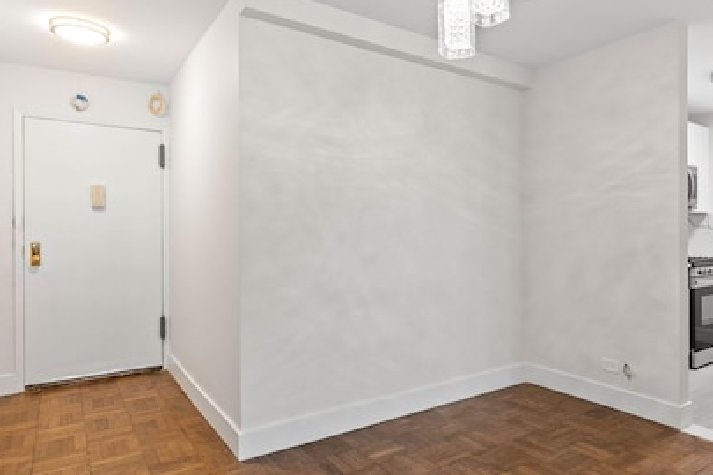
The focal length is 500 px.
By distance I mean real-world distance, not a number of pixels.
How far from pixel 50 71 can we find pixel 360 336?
3.15 metres

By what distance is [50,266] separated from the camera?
4153mm

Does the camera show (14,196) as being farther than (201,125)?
Yes

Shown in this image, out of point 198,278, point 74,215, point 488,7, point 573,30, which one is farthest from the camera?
point 74,215

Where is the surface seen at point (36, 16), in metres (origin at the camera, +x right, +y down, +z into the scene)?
(-1.79, -1.25, 3.20)

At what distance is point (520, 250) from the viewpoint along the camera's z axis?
3812 mm

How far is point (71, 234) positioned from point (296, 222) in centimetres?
230

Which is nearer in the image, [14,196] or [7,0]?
[7,0]

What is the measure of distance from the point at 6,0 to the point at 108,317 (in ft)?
7.54

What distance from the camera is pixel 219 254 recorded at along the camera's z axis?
3.06 m

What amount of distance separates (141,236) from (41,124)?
3.45 feet

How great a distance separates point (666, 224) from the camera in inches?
111

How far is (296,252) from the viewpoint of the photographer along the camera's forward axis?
9.32 feet

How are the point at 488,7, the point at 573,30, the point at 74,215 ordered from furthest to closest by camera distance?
1. the point at 74,215
2. the point at 573,30
3. the point at 488,7

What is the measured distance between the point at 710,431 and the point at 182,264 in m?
3.75

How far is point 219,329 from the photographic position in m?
3.06

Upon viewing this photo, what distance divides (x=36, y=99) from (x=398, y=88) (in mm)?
2770

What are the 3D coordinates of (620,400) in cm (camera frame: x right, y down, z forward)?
(173, 107, 304)

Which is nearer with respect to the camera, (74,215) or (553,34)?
(553,34)

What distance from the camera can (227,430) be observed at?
2833 mm

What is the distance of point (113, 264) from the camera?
4.32 metres

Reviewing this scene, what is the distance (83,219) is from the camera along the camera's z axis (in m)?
4.25

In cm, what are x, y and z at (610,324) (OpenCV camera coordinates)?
(171, 59, 314)
